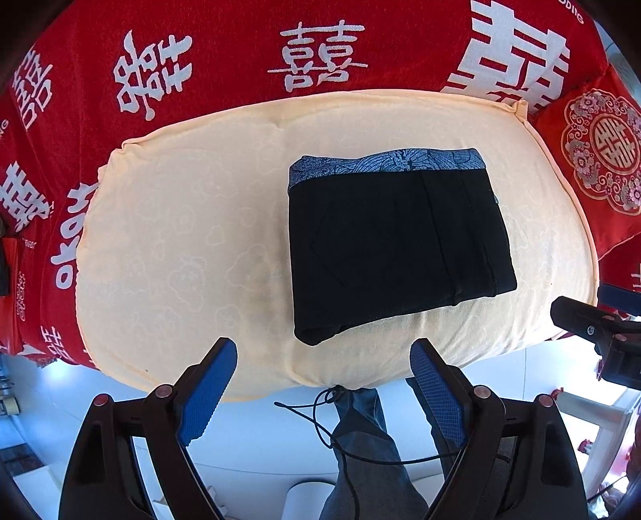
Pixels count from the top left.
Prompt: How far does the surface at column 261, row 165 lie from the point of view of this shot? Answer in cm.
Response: 39.0 cm

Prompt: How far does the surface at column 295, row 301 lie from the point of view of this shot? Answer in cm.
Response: 26.9 cm

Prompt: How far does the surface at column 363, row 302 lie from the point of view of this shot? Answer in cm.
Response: 25.2 cm

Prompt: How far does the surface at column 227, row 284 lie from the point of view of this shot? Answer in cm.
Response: 34.3 cm

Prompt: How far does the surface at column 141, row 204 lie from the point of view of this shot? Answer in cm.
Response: 37.1 cm

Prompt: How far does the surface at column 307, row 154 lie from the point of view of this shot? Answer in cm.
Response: 39.3 cm

